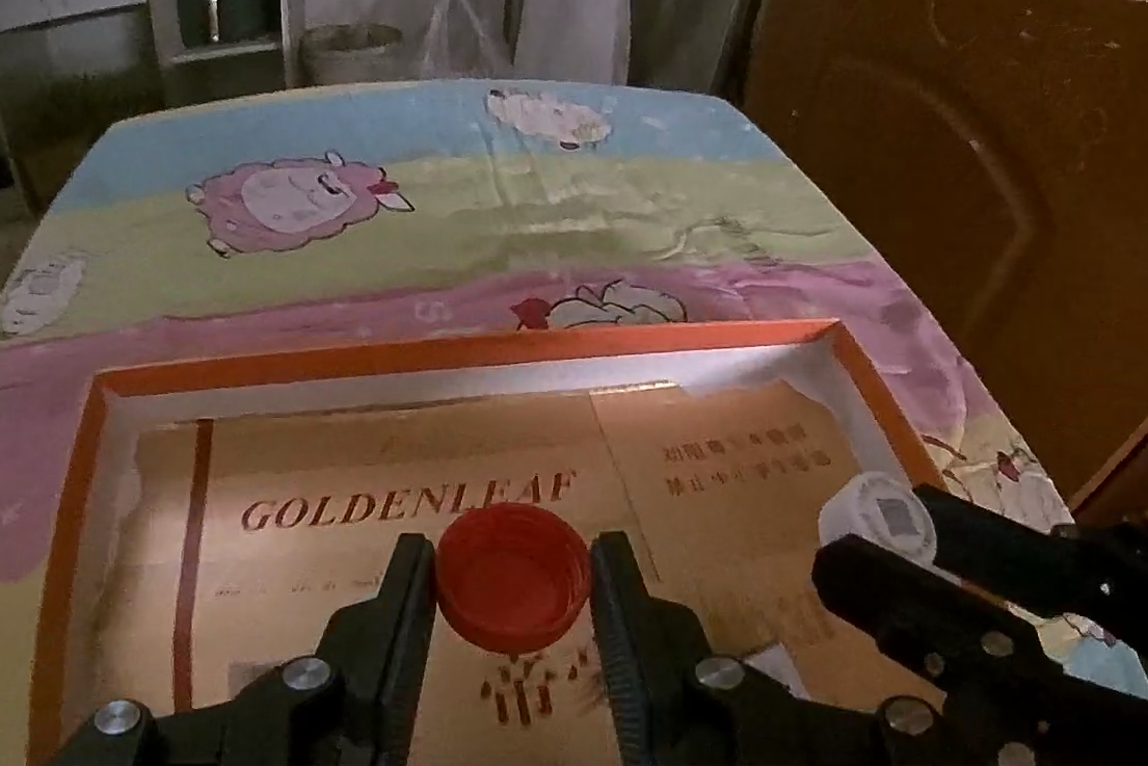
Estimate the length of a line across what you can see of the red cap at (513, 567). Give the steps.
Real span ≈ 3.1 cm
Opposite edges: (513, 502), (513, 657)
Apparent span = 657 - 502 = 155 px
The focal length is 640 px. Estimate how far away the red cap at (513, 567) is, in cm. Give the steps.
Distance from the camera = focal length × real span / apparent span = 640 × 3.1 / 155 = 12.8 cm
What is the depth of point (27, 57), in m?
1.167
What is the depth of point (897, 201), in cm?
65.0
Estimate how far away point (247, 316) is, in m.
0.265
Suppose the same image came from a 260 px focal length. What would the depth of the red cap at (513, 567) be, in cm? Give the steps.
Distance from the camera = focal length × real span / apparent span = 260 × 3.1 / 155 = 5.2 cm
